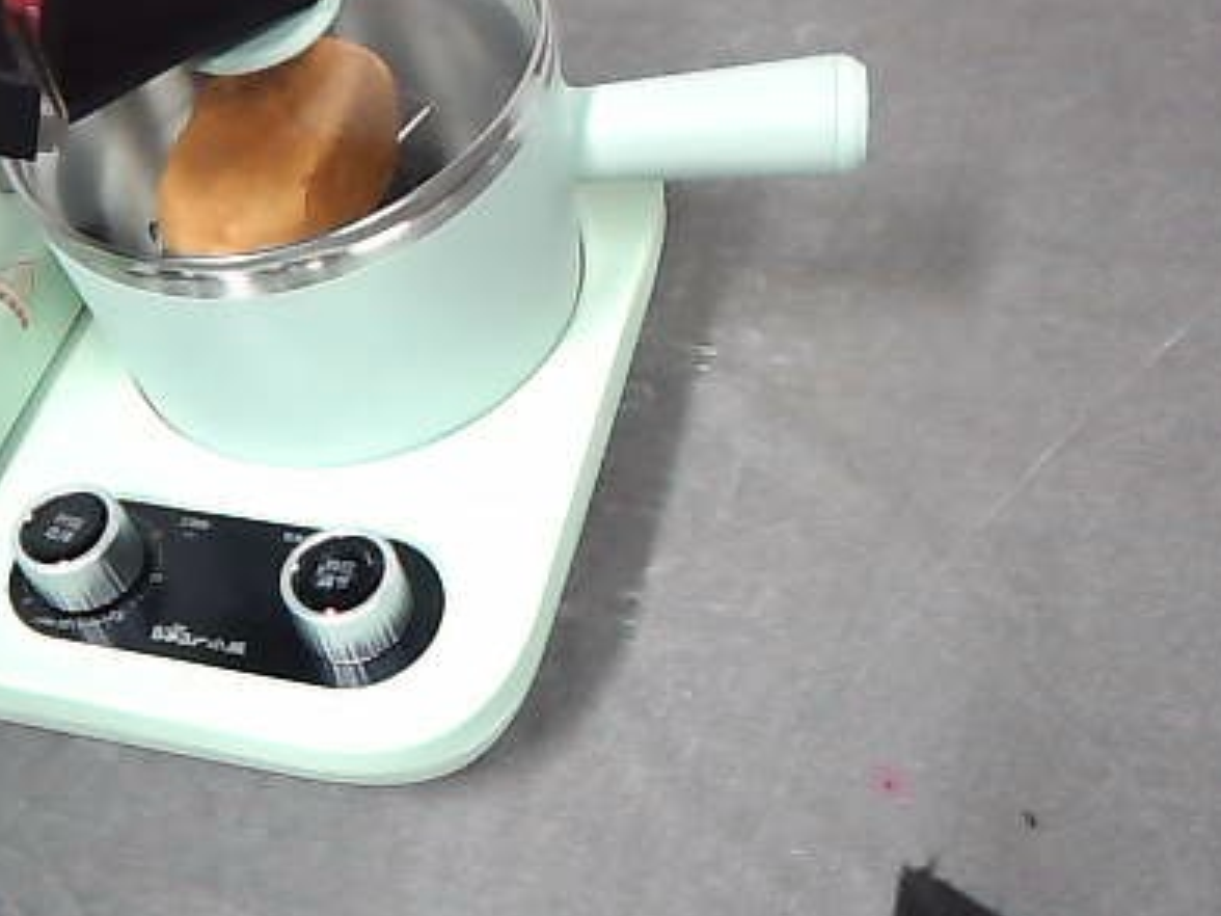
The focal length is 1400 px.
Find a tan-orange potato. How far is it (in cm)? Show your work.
Position in the image: (285, 144)
Endpoints: (156, 193), (400, 109)
Size in pixels = √((400 − 156)² + (193 − 109)²) = 258 px
Actual size ≈ 7.8 cm
Depth = focal length × actual size ÷ size in pixels = 1400 × 7.8 ÷ 258 = 42.3 cm
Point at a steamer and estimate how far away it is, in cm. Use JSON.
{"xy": [356, 310], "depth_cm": 37.6}
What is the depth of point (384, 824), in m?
0.419
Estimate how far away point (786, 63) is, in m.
0.394
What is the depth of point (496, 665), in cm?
37.9
